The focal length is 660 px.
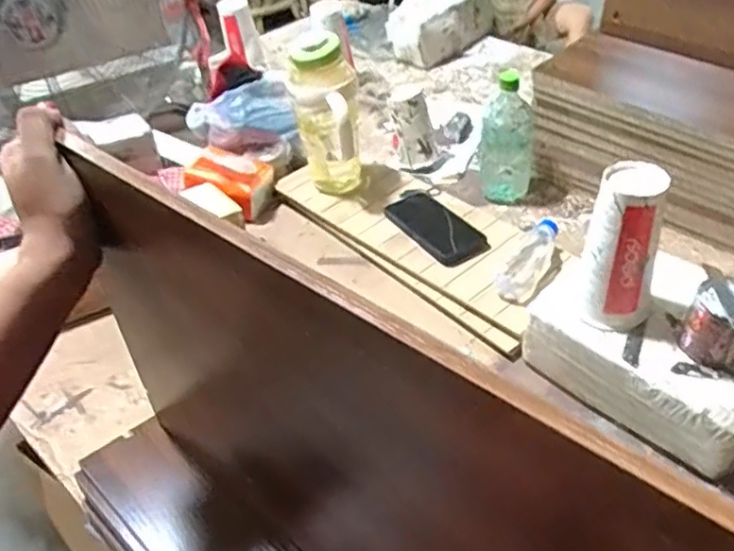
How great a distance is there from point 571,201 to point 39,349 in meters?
0.843

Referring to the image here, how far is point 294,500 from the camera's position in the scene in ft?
1.997

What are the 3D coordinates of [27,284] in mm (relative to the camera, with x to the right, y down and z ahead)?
(-226, 6, 457)

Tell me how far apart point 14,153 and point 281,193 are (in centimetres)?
67.1

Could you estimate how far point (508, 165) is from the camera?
104.0 cm

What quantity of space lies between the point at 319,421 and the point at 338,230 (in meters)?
0.513

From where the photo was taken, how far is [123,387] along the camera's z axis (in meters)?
0.841

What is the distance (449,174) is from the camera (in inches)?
47.16

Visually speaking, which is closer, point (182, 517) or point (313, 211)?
point (182, 517)

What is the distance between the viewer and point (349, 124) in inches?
39.16

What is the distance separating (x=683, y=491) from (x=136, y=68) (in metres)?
1.309

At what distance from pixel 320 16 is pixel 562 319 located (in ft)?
2.592

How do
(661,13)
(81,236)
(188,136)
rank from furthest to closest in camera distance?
(188,136) > (661,13) > (81,236)

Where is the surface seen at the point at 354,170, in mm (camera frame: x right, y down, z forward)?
(-19, -171, 1087)

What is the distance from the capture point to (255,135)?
3.780ft

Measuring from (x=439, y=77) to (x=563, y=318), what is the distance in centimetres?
78.7

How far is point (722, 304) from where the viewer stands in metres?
0.625

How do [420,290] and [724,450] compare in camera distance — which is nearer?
[724,450]

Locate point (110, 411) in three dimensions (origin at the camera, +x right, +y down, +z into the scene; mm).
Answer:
(-308, 165, 808)

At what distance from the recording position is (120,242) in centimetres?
49.6

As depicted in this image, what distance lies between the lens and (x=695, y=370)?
649mm

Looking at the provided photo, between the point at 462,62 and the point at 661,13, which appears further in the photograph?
the point at 462,62

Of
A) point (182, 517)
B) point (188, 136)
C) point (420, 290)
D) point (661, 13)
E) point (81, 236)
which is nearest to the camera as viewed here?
point (81, 236)
